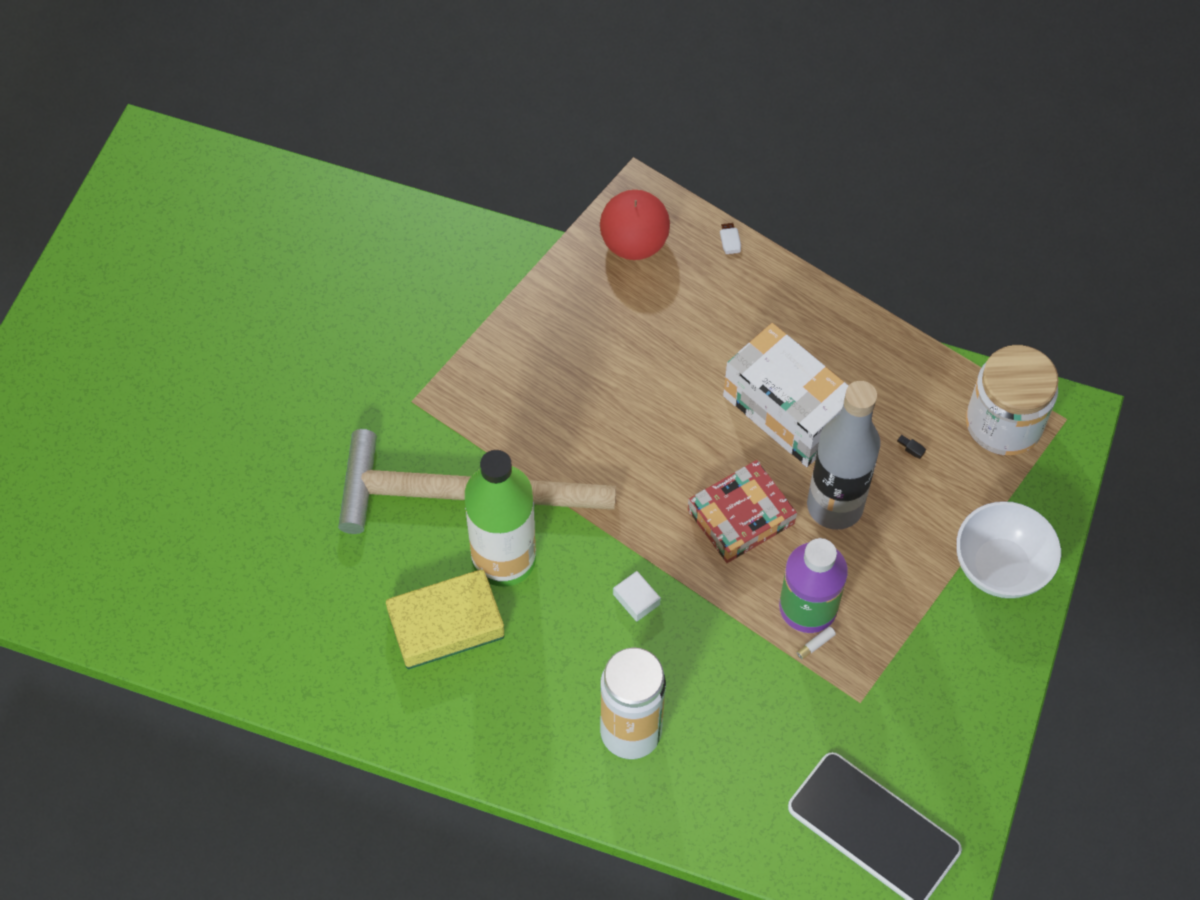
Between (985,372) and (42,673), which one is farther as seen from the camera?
(42,673)

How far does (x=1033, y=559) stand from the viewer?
2.108m

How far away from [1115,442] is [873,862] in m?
1.153

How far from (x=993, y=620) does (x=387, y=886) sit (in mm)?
938

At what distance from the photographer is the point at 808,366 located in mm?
2140

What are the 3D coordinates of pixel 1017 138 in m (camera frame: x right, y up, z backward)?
(0.650, 0.485, -3.179)

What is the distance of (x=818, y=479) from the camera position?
2067 mm

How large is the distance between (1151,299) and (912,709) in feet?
4.010

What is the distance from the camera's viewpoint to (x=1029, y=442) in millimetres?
2152

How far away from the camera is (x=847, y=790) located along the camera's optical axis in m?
1.990

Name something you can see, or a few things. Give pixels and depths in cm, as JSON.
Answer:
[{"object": "phone", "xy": [874, 828], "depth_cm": 197.1}]

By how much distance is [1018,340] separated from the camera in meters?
3.004

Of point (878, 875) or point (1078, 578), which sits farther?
point (1078, 578)

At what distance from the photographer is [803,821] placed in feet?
6.483

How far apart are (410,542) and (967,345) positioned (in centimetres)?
117.2

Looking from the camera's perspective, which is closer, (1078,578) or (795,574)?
(795,574)

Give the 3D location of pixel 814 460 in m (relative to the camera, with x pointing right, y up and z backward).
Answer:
(0.228, -0.011, -2.168)

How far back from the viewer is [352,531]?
212.2 centimetres
